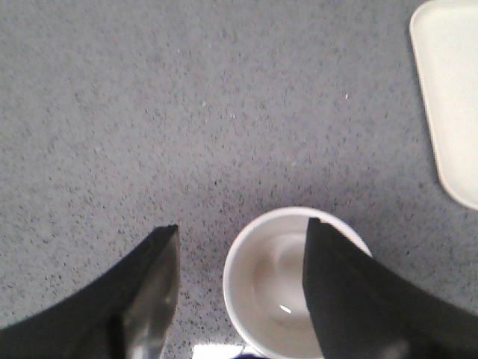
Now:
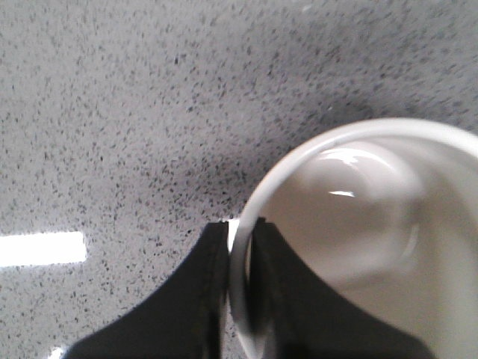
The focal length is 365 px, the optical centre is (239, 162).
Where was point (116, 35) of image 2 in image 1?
[181, 164]
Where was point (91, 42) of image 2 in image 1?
[164, 166]
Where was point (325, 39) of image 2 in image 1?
[304, 180]
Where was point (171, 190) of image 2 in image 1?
[201, 262]
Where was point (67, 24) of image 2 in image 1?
[151, 154]
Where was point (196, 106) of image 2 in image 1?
[225, 210]
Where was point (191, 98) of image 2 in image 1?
[222, 205]
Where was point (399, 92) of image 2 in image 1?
[345, 214]
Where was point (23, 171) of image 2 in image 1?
[101, 242]
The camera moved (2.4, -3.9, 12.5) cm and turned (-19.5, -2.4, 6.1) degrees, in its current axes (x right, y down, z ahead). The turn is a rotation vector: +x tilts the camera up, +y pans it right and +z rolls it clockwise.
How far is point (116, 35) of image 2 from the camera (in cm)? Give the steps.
Match in image 1: (181, 164)
Lens distortion: small
Corrected for the turn = (181, 164) rotated by (19.5, 2.4, -6.1) degrees = (188, 41)
Parallax in x = 188 - 116 = 72 px
Pixels from centre = 188 - 239 = -51 px
Depth = (focal length × move right - pixels from centre × move ahead) / parallax = (365 × 2.4 - (-51) × 12.5) / 72 = (876 - (-637.5)) / 72 = 1513.5 / 72 = 21.0 cm
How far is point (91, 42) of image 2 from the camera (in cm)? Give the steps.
Match in image 1: (164, 166)
Lens distortion: small
Corrected for the turn = (164, 166) rotated by (19.5, 2.4, -6.1) degrees = (170, 46)
Parallax in x = 170 - 91 = 79 px
Pixels from centre = 170 - 239 = -69 px
Depth = (focal length × move right - pixels from centre × move ahead) / parallax = (365 × 2.4 - (-69) × 12.5) / 79 = (876 - (-862.5)) / 79 = 1738.5 / 79 = 22.0 cm
